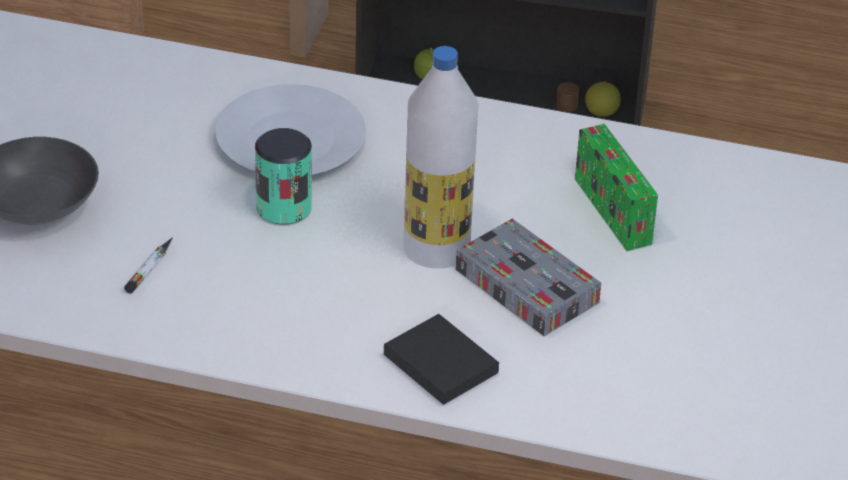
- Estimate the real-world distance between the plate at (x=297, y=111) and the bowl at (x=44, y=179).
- About 1.2 feet apart.
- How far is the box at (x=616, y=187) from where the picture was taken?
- The depth is 9.9 feet.
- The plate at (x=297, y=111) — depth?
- Looks like 10.6 feet.
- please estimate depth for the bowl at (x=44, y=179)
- 10.2 feet, roughly.
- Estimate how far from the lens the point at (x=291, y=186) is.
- The point at (x=291, y=186) sits about 9.9 feet away.
